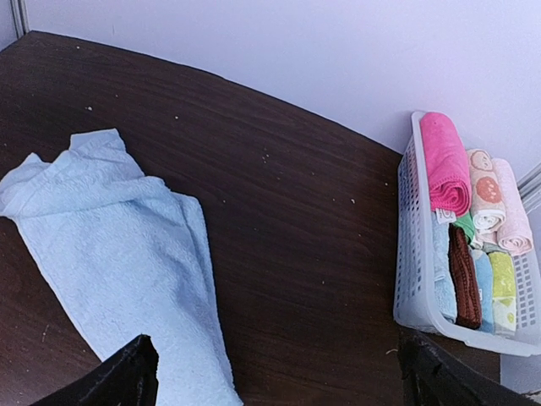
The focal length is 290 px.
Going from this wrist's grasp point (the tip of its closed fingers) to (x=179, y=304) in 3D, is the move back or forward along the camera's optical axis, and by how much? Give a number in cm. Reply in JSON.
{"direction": "forward", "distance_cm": 12.6}

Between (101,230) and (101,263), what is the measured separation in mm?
31

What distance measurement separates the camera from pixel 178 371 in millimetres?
194

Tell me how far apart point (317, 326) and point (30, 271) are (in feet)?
1.029

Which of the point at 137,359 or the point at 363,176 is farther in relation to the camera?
the point at 363,176

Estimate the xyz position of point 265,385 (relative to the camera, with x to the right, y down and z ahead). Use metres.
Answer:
(-0.008, 0.176, 0.237)

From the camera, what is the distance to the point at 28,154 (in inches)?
11.04

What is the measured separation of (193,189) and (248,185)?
0.230 feet

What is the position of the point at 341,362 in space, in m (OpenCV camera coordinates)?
(0.072, 0.173, 0.269)

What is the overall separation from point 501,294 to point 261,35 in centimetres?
53.2

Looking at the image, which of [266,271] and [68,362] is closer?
[68,362]

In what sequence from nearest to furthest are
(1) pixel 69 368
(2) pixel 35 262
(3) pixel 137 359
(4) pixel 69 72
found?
(3) pixel 137 359 < (1) pixel 69 368 < (2) pixel 35 262 < (4) pixel 69 72

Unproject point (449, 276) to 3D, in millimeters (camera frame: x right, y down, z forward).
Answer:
(196, 84, 274)

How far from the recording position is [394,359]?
0.933 feet

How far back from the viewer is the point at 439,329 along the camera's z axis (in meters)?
0.207

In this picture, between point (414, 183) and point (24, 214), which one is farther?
point (414, 183)

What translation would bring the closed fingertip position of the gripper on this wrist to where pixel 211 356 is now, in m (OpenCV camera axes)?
(-0.051, 0.067, 0.106)

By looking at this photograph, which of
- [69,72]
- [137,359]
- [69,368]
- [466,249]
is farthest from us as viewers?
[69,72]

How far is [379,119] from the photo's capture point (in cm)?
46.3

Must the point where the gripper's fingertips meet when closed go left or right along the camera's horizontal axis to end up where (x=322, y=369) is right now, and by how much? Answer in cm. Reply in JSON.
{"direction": "right", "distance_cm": 4.8}

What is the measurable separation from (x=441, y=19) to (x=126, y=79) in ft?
1.632

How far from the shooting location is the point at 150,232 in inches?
9.58

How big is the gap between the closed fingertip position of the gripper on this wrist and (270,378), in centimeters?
19.0

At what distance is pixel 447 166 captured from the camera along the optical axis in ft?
1.003

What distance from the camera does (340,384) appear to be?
10.01 inches

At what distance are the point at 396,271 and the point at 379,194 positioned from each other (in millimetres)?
125

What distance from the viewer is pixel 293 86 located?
1.497ft
